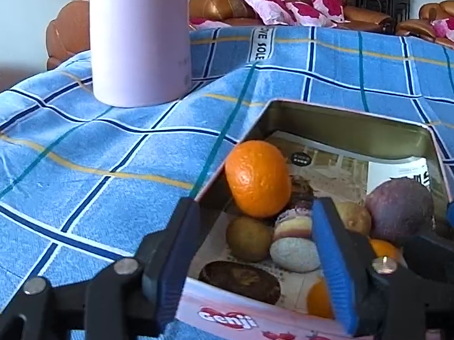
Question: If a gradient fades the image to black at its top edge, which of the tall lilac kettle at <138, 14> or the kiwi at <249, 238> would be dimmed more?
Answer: the tall lilac kettle

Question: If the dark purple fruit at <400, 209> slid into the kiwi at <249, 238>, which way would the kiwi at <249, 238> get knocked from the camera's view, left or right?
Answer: left

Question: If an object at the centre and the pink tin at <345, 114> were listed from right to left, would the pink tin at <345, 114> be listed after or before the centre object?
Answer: before

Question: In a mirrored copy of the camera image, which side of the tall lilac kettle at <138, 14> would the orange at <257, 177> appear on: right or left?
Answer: left

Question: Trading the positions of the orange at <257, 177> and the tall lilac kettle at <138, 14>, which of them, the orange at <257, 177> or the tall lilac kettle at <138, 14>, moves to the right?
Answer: the tall lilac kettle

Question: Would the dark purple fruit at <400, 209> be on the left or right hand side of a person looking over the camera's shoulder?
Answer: right

